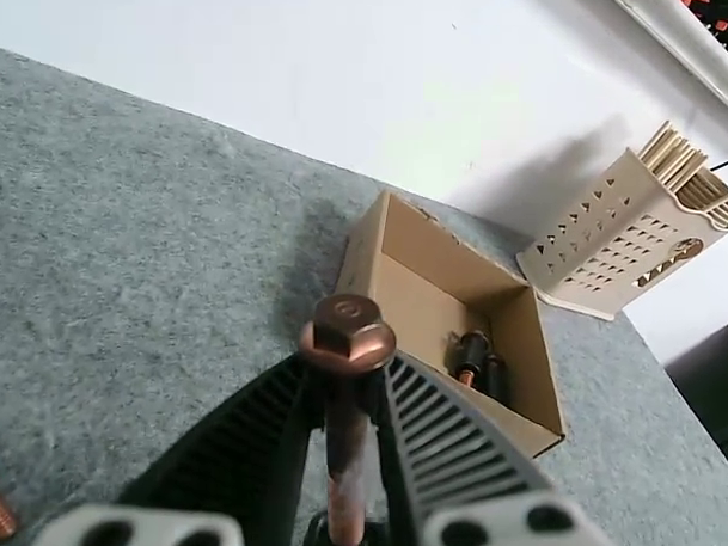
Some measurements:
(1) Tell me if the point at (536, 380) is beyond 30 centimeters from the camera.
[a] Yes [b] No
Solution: a
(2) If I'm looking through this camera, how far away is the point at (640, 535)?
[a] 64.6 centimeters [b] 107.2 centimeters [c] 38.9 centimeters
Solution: c
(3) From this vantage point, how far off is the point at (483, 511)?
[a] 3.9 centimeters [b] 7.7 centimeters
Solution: b
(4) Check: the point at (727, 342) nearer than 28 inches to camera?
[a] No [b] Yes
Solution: a
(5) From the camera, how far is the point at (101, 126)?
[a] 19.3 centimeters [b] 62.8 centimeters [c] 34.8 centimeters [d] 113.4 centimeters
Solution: c
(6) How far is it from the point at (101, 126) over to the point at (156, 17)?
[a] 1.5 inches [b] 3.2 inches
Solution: b
